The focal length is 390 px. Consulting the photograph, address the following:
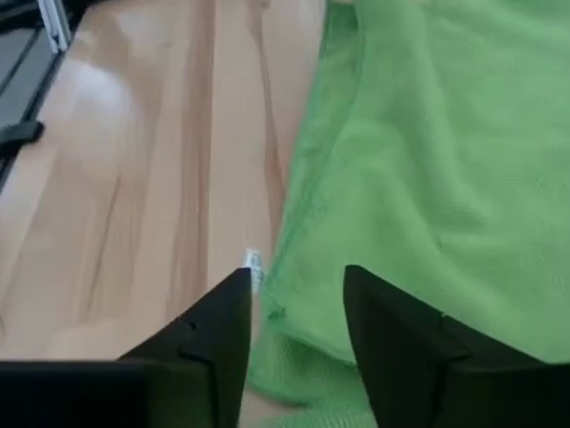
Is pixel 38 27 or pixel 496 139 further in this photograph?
pixel 38 27

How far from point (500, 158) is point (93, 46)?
42.2cm

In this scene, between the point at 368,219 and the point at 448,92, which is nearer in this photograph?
the point at 368,219

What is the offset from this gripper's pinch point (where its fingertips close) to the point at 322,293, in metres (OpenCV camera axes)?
(0.015, 0.019, 0.079)

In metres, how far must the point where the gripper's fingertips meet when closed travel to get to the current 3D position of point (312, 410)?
0.079

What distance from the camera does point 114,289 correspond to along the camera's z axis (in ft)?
0.711

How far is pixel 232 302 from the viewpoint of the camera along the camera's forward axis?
0.079 meters

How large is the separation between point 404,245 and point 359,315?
108 millimetres

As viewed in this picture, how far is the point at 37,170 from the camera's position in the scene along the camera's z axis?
0.996 ft

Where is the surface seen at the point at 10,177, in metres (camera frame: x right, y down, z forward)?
(-0.232, -0.031, 0.307)

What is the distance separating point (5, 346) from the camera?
20.9cm

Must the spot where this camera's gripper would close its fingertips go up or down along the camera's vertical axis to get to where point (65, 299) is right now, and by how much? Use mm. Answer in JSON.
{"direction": "down", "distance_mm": 32}

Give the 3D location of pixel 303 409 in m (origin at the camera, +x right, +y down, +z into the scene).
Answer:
(0.007, 0.081, 0.159)

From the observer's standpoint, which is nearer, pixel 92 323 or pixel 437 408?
pixel 437 408

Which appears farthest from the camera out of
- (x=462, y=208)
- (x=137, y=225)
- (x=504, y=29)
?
(x=504, y=29)

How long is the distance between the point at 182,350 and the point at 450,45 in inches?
11.44

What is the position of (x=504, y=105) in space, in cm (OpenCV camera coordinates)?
(12.8, -6.4, 23.4)

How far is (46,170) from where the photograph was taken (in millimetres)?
301

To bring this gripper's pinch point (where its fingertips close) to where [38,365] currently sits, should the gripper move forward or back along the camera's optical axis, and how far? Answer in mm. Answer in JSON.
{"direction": "back", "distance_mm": 76}

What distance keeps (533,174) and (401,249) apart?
0.079 metres

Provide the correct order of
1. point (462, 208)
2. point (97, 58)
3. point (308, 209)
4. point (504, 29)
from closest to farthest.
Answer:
point (462, 208)
point (308, 209)
point (504, 29)
point (97, 58)

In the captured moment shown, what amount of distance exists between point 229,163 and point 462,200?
0.465 feet

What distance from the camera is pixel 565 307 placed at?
163mm

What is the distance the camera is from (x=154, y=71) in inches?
13.89

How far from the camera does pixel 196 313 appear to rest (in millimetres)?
74

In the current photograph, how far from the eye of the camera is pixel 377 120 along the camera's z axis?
250 mm

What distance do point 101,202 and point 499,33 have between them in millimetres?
300
